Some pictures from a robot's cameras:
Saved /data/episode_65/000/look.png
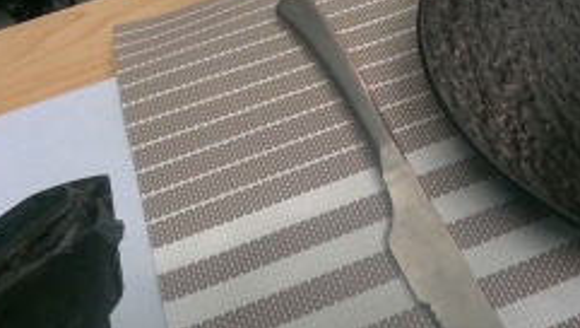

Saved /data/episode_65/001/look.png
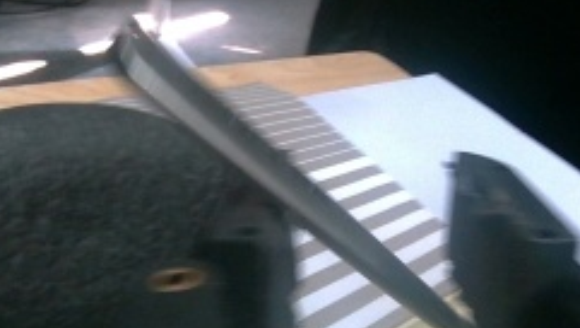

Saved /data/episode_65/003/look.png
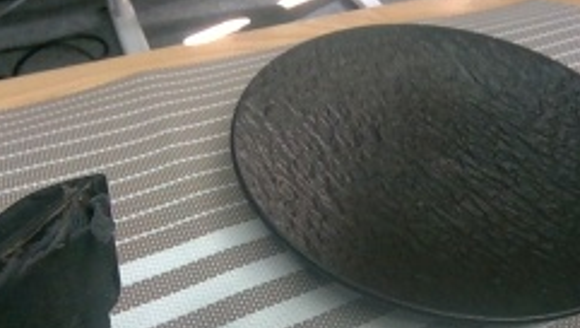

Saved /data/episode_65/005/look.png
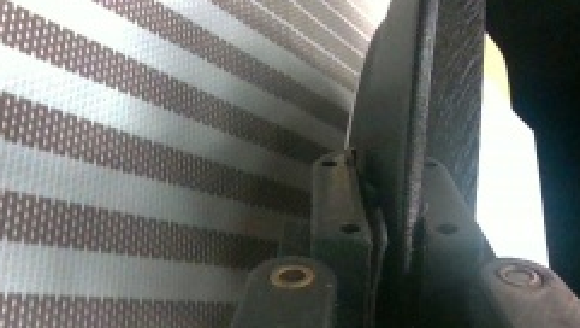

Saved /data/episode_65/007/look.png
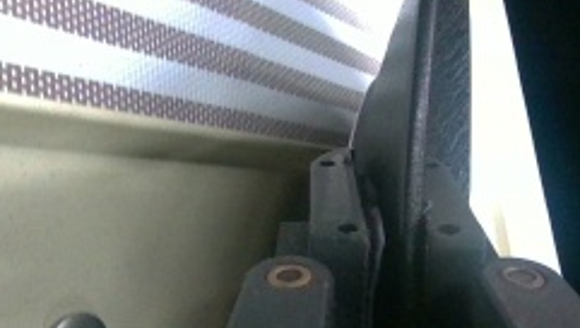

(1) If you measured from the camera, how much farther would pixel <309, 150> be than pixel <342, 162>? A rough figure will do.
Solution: by 0.06 meters
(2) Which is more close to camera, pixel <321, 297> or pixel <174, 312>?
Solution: Pixel <321, 297> is closer.
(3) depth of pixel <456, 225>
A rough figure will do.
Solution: That's 0.08 meters.
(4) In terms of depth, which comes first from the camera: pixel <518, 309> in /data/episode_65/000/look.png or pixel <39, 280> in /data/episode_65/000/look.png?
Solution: Pixel <39, 280> in /data/episode_65/000/look.png, by the look of it.
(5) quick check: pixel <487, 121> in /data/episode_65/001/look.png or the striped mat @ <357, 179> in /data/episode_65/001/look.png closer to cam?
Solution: Closer: the striped mat @ <357, 179> in /data/episode_65/001/look.png
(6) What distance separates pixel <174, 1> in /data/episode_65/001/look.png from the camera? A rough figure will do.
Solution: The depth is 2.19 meters.
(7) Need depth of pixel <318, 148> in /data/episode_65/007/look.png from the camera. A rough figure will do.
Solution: Maybe 0.19 meters.
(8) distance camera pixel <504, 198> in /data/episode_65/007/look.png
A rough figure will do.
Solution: 0.41 meters or so.
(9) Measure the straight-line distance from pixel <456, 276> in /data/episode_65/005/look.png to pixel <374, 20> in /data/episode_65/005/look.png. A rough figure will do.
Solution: I get 0.23 meters.
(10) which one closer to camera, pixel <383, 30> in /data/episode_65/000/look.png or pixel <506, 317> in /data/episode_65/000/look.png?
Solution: That would be pixel <506, 317> in /data/episode_65/000/look.png.
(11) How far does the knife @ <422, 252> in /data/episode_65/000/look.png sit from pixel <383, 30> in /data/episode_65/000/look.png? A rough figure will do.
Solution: My estimate is 0.11 meters.
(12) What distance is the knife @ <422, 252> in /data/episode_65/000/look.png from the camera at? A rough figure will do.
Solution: I'd estimate 0.18 meters.
